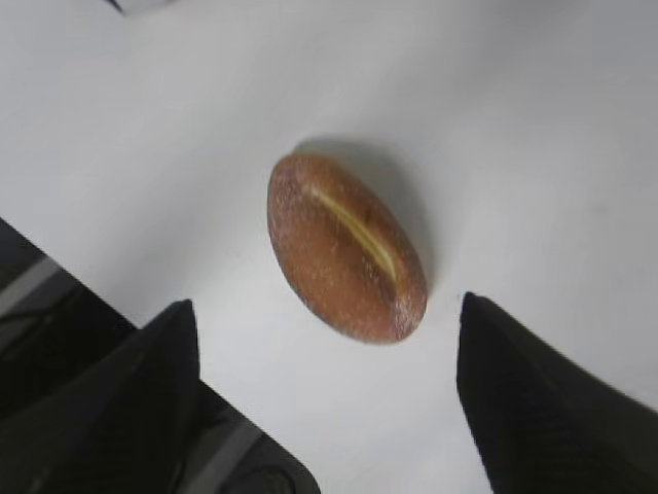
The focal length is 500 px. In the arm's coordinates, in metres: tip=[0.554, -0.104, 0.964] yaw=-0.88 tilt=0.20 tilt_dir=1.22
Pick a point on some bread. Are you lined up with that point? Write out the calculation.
Bread: pixel (346, 248)
Going straight down, the gripper lands at: (347, 218)
Offset right in the picture ≈ 0.000 m
Offset up in the picture ≈ -0.014 m
Picture right, in the arm's axes = (cos(yaw), sin(yaw)) = (cos(-0.88), sin(-0.88)) = (0.637, -0.771)
Picture up, in the arm's axes = (-sin(yaw), cos(yaw)) = (0.771, 0.637)
Move = offset right × picture right + offset up × picture up = 0.000 × (0.637, -0.771) + (-0.014) × (0.771, 0.637) = (-0.011, -0.009) m
Target = tip + move = (0.554, -0.104) + (-0.011, -0.009) = (0.543, -0.113) m
Length of the move = √((-0.011)² + (-0.009)²) = 0.014 m
Lined up (within 0.02 m)? 0.014 < 0.02, so yes
